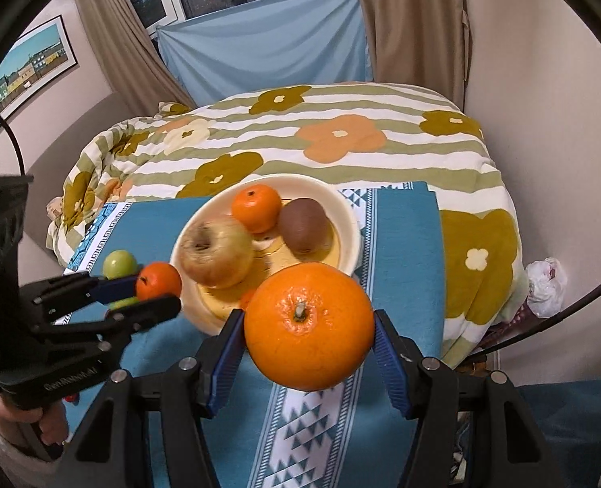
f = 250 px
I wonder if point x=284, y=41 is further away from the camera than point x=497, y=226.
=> Yes.
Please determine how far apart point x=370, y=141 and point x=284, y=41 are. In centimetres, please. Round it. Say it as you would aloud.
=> One hundred centimetres.
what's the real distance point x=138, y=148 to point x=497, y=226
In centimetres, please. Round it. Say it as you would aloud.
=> One hundred forty-six centimetres.
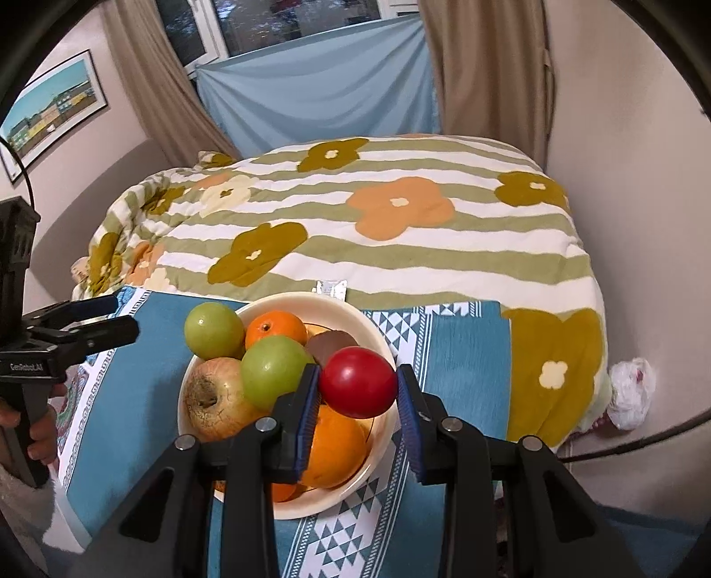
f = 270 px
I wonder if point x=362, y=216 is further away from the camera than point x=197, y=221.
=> No.
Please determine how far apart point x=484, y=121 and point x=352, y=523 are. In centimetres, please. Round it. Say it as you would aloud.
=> One hundred thirty-eight centimetres.
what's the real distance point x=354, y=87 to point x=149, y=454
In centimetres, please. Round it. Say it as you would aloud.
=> One hundred fifty-two centimetres.
